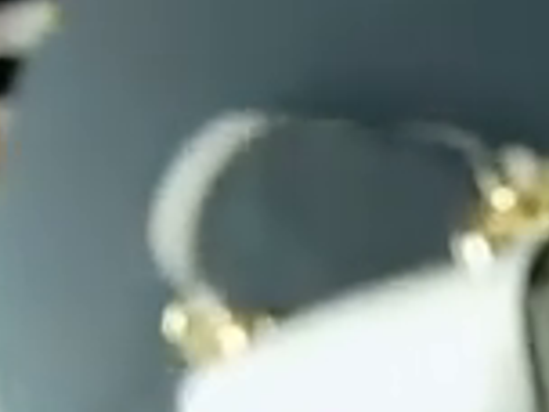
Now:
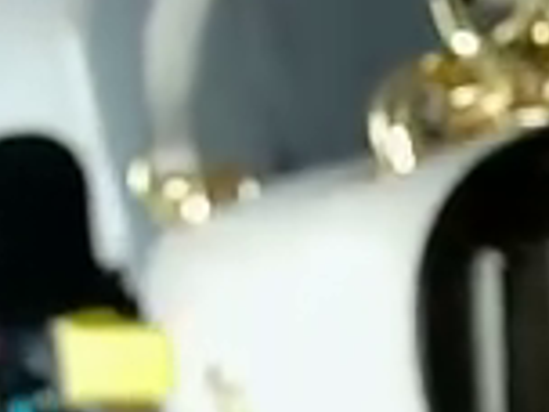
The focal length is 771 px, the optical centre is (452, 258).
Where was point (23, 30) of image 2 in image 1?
out of view
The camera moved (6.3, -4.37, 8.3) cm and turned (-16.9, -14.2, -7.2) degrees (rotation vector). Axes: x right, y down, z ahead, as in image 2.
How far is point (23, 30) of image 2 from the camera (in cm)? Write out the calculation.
Match in image 1: out of view, so can't triangulate
Depth by eye ≈ 240.1 cm
